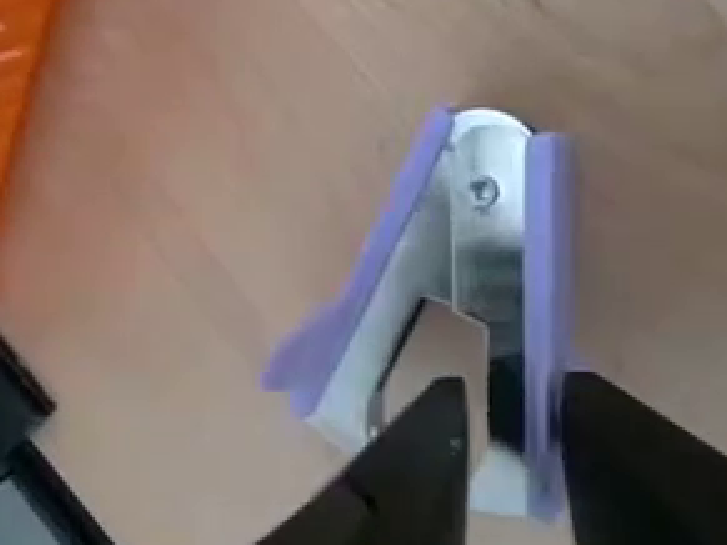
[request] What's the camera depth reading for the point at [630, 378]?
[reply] 4.8 in.
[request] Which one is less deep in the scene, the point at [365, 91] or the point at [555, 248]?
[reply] The point at [555, 248].
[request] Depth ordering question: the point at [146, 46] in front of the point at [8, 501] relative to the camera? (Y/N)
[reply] Y.
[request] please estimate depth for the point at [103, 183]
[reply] 6.4 in.
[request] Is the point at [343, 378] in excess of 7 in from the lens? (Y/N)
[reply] N.
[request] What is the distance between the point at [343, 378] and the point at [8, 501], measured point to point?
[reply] 5.6 in.
